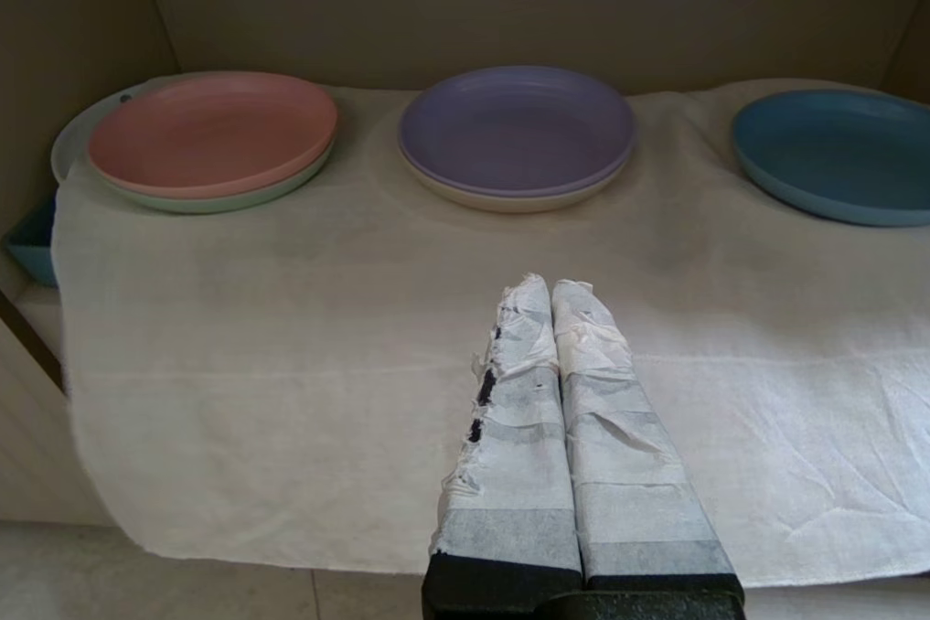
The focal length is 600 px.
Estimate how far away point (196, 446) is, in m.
0.398
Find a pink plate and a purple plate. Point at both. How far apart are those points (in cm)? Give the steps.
Pink plate: pixel (220, 133), depth ≈ 48.7 cm
Purple plate: pixel (518, 131), depth ≈ 50.3 cm
Gap across the image ≈ 24.6 cm
Depth gap = 50.3 − 48.7 = 1.6 cm
Straight-line distance = √(gap across the image² + depth gap²) = √(24.6² + 1.6²) = 24.7 cm
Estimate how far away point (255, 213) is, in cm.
42.5
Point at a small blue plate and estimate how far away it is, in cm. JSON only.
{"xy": [859, 156], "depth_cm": 48.9}
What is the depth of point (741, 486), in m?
0.404
